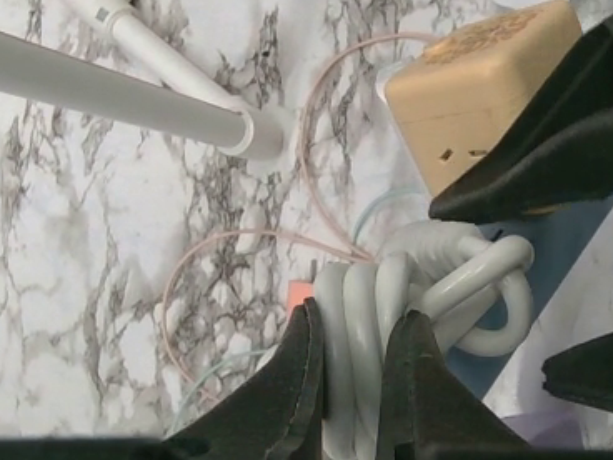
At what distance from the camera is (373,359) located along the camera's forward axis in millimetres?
138

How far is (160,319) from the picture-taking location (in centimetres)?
54.7

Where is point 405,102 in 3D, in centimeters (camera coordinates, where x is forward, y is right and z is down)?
(21.1, 3.2, -4.1)

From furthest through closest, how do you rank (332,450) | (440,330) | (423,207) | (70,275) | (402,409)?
(70,275)
(423,207)
(440,330)
(332,450)
(402,409)

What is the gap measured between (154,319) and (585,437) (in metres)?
0.344

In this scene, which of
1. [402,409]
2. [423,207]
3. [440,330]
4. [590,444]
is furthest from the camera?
[423,207]

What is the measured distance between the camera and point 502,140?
193mm

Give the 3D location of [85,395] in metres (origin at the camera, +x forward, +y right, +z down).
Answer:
(0.586, -0.187, 0.143)

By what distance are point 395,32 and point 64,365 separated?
15.78 inches

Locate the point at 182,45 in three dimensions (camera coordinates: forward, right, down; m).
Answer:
(0.541, -0.097, -0.146)

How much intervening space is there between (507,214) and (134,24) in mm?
429

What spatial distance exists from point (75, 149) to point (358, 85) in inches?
10.64

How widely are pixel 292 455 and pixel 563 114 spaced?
14.1 centimetres

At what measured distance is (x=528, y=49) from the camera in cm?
19.1

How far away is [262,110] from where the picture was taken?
0.500 m

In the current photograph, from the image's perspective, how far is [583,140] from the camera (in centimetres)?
13.9

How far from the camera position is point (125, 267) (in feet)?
1.856

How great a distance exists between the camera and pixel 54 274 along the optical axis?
1.989 feet

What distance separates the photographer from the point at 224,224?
519 mm

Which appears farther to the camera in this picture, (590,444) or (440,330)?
(590,444)

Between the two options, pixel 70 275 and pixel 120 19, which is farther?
pixel 70 275

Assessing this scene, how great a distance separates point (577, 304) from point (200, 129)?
0.843 ft

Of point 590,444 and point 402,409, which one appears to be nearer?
point 402,409
